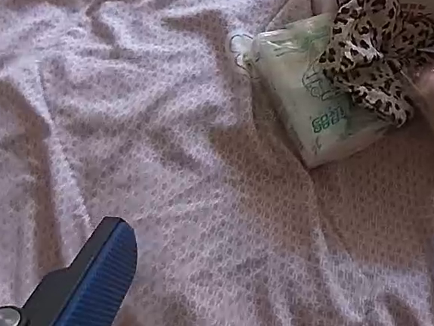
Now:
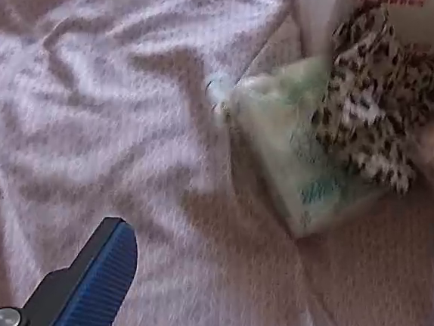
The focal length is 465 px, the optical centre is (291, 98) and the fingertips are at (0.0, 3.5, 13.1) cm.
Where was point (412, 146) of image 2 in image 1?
[409, 85]
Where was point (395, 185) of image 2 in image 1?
[393, 115]
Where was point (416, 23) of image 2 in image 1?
out of view
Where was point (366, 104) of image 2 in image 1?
[365, 45]
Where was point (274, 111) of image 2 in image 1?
[288, 57]
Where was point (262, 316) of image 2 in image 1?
[279, 234]
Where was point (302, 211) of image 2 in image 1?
[313, 139]
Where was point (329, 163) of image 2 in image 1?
[335, 96]
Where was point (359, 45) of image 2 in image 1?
out of view
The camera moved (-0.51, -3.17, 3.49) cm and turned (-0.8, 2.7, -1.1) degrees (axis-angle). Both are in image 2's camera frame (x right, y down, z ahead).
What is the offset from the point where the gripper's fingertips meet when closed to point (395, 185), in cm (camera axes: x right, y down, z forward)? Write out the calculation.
Match in image 1: (393, 115)
Lens distortion: small
Without the rotation = (393, 115) rotated by (0.8, -2.7, 1.1) degrees = (370, 110)
Disparity in y = 110 - 185 = -75 px
Pixels from centre = 110 - 98 = 12 px
Depth = (focal length * move down - pixels from centre * move ahead) / disparity = (465 * (-3.17) - 12 * 3.49) / (-75) = (-1474.05 - 41.88) / (-75) = -1515.93 / (-75) = 20.2 cm
Right of the camera ≈ 4.6 cm
Down from the camera ≈ 3.9 cm
Offset = (right, down, depth) - fingertips = (4.6, 3.9, 20.2) - (0.0, 3.5, 13.1) = (4.6, 0.4, 7.1) cm
If I closed now, would that point be between the fingertips? no
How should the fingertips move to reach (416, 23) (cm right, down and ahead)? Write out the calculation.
Match in image 1: out of view, so can't triangulate
Depth ≈ 22.8 cm
Right of the camera ≈ 6.4 cm
Down from the camera ≈ -3.8 cm
Offset = (right, down, depth) - fingertips = (6.4, -3.8, 22.8) - (0.0, 3.5, 13.1) = (6.4, -7.3, 9.7) cm
If I closed now, would that point be between the fingertips? no
